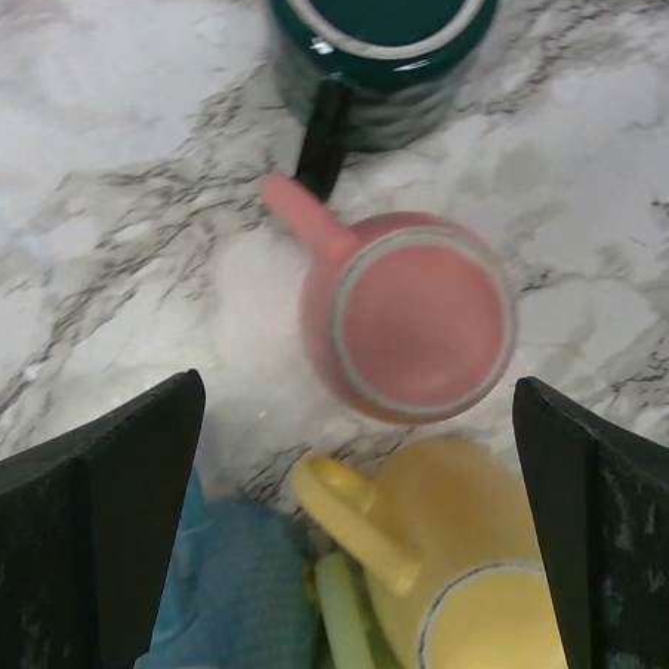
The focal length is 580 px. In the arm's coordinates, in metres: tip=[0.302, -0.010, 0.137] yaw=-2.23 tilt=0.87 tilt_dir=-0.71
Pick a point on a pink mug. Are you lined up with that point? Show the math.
Pink mug: pixel (407, 305)
Going straight down, the gripper lands at: (353, 383)
Offset right in the image ≈ 0.016 m
Offset up in the image ≈ 0.023 m
Image right, in the arm's axes = (cos(yaw), sin(yaw)) = (cos(-2.23), sin(-2.23)) = (-0.612, -0.790)
Image up, in the arm's axes = (-sin(yaw), cos(yaw)) = (0.790, -0.612)
Move = offset right × image right + offset up × image up = 0.016 × (-0.612, -0.790) + 0.023 × (0.790, -0.612) = (0.008, -0.027) m
New position = tip + move = (0.302, -0.010) + (0.008, -0.027) = (0.310, -0.037) m
Length of the move = √(0.008² + (-0.027)²) = 0.028 m
Lined up (within 0.02 m)? 0.028 ≥ 0.02, so no
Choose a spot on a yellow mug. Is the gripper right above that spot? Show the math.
Yellow mug: pixel (440, 535)
Going straight down, the gripper lands at: (353, 383)
Offset right in the image ≈ 0.028 m
Offset up in the image ≈ -0.054 m
Image right, in the arm's axes = (cos(yaw), sin(yaw)) = (cos(-2.23), sin(-2.23)) = (-0.612, -0.790)
Image up, in the arm's axes = (-sin(yaw), cos(yaw)) = (0.790, -0.612)
Move = offset right × image right + offset up × image up = 0.028 × (-0.612, -0.790) + (-0.054) × (0.790, -0.612) = (-0.060, 0.011) m
New position = tip + move = (0.302, -0.010) + (-0.060, 0.011) = (0.242, 0.001) m
Length of the move = √((-0.060)² + 0.011²) = 0.061 m
Lined up (within 0.02 m)? 0.061 ≥ 0.02, so no
